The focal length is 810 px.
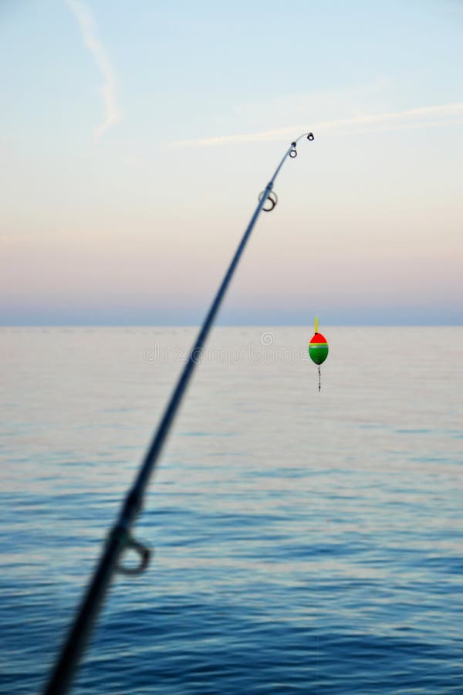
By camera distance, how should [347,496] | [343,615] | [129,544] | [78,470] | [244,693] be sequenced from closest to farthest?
1. [129,544]
2. [244,693]
3. [343,615]
4. [347,496]
5. [78,470]

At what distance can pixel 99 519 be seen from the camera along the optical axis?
19219mm

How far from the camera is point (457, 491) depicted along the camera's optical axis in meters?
22.4

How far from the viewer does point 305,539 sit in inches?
687

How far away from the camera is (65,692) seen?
2.45 meters

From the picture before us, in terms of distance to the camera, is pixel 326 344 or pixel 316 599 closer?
pixel 316 599

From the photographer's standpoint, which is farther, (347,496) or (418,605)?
(347,496)

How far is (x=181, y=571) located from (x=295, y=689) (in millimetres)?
5032

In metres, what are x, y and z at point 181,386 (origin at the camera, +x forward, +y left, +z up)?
(3.37, 0.21, -0.16)

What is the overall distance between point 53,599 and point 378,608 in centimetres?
535

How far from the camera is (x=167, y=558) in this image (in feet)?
52.4

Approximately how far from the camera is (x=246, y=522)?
62.2ft

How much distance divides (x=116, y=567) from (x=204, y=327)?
59.0 inches

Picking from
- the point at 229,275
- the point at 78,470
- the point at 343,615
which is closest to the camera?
the point at 229,275

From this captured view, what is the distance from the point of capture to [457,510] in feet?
65.7

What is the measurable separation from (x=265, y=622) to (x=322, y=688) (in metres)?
2.12

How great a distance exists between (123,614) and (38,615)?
1.33 metres

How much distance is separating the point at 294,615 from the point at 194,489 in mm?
10565

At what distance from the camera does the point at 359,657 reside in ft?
37.4

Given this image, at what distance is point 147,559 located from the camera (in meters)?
2.79

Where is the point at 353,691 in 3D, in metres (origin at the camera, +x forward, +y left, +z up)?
(10.42, -1.57, -4.41)

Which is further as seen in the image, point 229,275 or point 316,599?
point 316,599

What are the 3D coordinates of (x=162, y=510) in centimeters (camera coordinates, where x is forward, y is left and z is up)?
(2031, 173, -408)
